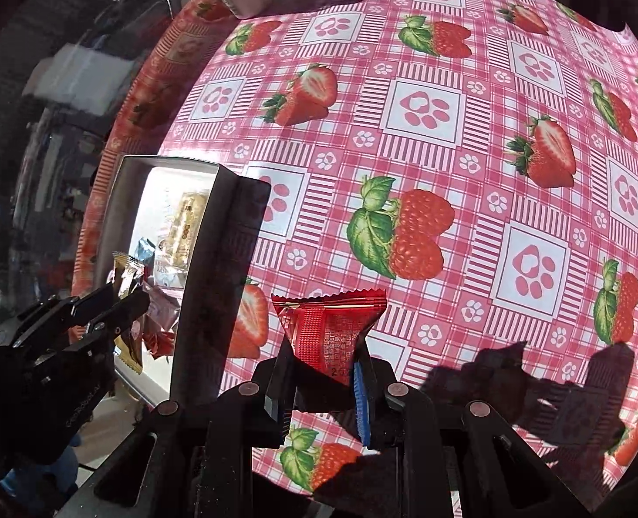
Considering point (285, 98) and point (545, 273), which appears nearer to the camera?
point (545, 273)

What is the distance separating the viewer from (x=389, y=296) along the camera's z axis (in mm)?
212

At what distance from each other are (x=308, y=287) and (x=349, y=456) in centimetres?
17.2

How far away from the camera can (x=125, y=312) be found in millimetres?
150

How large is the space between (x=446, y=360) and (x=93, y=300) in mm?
286

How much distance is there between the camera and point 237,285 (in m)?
0.254

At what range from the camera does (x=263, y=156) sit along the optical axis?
9.99 inches

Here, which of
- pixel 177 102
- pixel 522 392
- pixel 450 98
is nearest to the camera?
pixel 522 392

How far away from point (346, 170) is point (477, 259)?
136 mm

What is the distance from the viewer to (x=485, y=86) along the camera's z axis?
19.2cm

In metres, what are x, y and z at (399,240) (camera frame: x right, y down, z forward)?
(0.065, -0.016, 0.213)

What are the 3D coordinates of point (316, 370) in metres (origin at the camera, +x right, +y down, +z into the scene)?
(-0.001, 0.044, 0.099)

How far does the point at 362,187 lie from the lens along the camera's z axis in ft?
0.735

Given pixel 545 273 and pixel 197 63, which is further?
pixel 197 63

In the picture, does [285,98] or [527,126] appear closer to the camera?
[527,126]

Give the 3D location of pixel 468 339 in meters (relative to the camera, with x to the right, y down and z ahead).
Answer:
(0.123, 0.065, 0.189)

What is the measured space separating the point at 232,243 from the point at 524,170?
0.289 metres

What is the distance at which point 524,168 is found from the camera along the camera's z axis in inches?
7.09

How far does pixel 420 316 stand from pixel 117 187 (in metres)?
0.407

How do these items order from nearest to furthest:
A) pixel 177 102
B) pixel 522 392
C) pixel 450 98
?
pixel 522 392, pixel 450 98, pixel 177 102

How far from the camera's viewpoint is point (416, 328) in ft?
0.667

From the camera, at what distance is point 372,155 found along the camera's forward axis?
223mm

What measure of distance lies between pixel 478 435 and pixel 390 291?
0.540 feet
